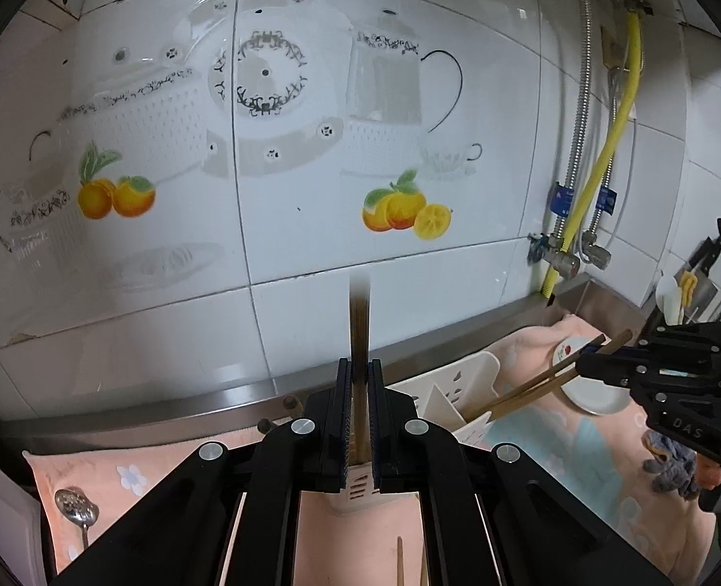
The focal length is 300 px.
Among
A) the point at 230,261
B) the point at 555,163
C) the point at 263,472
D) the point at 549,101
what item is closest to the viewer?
the point at 263,472

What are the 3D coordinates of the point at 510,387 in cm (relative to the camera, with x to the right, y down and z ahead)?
(24.2, 15.1, 41.8)

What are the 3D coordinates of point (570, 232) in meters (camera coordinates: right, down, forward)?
(0.333, -0.095, 0.378)

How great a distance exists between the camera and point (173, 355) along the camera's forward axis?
0.23m

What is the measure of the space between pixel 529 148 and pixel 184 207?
0.36 m

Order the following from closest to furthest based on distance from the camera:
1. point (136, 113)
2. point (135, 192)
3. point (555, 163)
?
1. point (136, 113)
2. point (135, 192)
3. point (555, 163)

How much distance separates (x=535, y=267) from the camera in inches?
16.12

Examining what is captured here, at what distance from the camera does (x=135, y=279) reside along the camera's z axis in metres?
0.18

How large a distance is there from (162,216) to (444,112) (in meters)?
0.24

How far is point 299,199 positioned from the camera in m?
0.21

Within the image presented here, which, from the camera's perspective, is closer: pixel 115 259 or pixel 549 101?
pixel 115 259

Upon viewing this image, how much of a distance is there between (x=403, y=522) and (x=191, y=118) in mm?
410

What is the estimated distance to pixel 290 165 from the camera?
19.6cm

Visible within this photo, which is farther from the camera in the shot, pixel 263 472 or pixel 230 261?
pixel 230 261

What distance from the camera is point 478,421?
8.67 inches

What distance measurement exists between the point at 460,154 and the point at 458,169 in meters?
0.01

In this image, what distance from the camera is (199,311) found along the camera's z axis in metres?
0.22

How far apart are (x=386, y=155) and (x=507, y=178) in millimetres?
162

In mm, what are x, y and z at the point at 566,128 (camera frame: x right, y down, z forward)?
(289, -231, 293)

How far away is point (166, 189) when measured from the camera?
163mm

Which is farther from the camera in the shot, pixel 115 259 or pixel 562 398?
pixel 562 398

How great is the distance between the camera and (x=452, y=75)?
0.20 m
